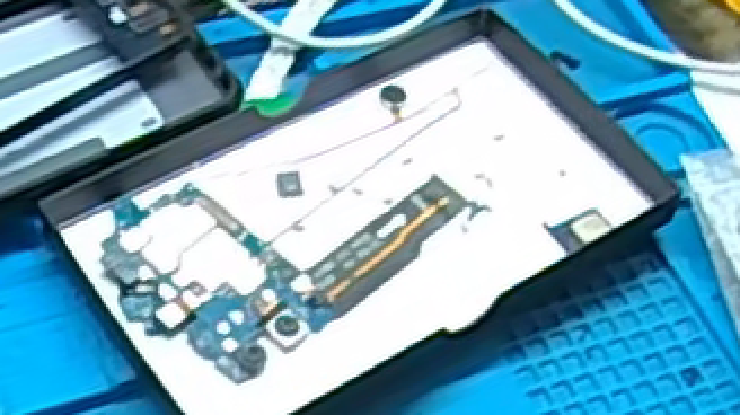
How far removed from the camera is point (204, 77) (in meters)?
0.477

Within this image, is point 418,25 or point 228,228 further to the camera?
point 418,25

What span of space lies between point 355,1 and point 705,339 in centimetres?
17.5

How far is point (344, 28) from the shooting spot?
514mm

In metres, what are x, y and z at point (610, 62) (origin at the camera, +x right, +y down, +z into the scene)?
(0.090, -0.055, 0.531)

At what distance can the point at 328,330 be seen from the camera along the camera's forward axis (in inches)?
16.67

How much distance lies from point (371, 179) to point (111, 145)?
0.086 metres

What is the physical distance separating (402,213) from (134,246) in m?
0.088

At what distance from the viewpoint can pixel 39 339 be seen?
0.414 metres

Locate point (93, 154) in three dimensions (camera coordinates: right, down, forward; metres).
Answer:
(-0.089, -0.017, 0.452)

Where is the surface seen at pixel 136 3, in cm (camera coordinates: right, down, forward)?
(-8.0, -7.0, 48.1)

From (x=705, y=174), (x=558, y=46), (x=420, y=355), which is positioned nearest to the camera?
(x=420, y=355)

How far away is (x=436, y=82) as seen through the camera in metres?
0.498

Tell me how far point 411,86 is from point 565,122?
55 mm

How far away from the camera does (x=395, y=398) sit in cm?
40.9

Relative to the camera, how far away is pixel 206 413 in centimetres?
39.4

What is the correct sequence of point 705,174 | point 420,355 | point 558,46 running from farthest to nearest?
1. point 558,46
2. point 705,174
3. point 420,355

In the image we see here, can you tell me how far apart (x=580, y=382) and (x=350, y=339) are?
7.6 centimetres

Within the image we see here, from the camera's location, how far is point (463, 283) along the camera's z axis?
0.434 meters

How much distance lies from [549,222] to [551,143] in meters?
0.036

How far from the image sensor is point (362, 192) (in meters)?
0.463

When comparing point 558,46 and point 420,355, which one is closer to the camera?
point 420,355
